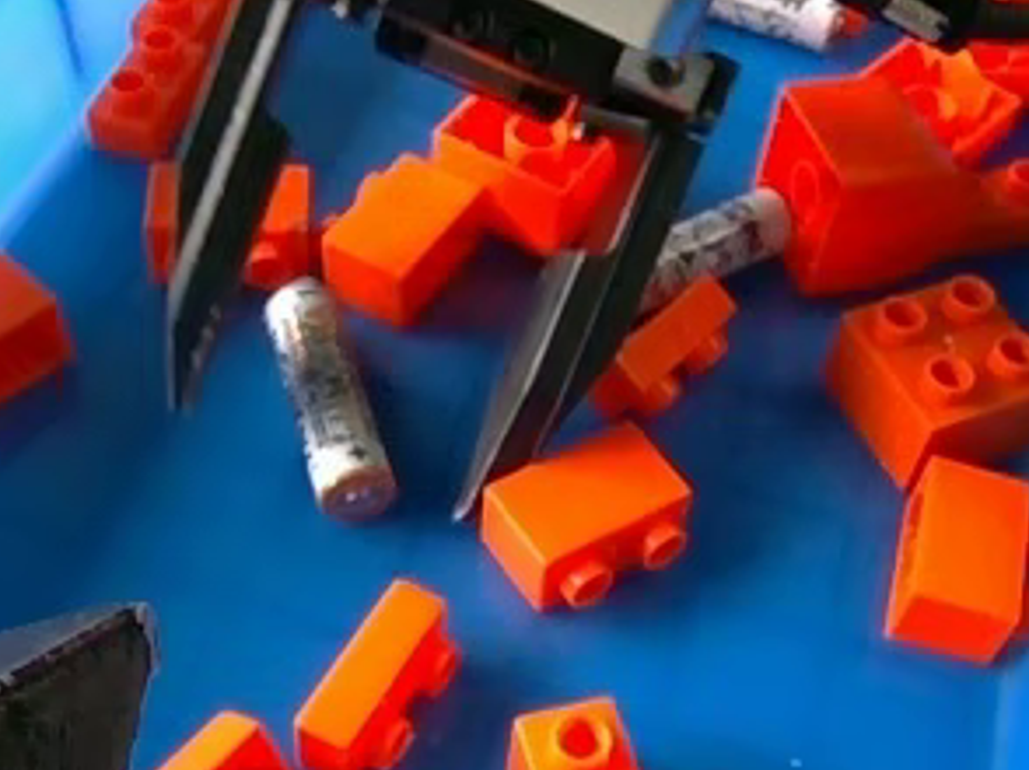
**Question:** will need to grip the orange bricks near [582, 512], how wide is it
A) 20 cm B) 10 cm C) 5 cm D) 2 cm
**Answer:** D

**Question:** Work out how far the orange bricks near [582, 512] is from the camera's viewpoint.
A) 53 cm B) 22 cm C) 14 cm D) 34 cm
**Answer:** B

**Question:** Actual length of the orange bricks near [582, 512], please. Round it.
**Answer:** 3 cm

